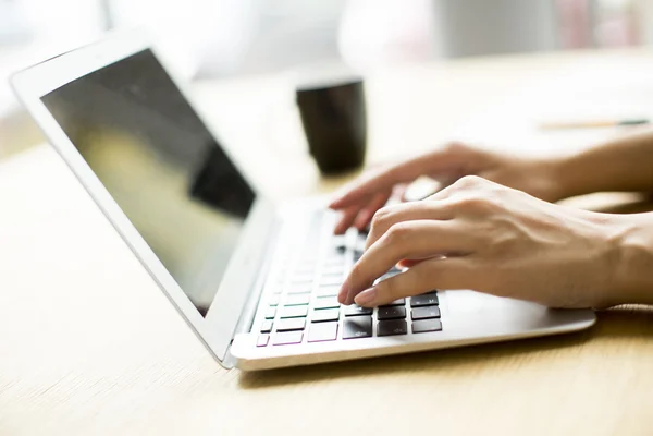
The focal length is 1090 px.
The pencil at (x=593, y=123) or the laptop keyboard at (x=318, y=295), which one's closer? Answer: laptop keyboard
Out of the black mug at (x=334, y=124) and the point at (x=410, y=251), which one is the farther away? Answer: black mug at (x=334, y=124)
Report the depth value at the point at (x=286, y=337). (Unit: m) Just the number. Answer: 0.677
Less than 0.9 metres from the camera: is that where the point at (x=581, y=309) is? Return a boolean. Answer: true
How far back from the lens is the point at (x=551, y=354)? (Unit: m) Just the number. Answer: 0.637
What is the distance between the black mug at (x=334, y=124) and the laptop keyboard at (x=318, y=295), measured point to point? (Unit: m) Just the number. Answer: 0.310
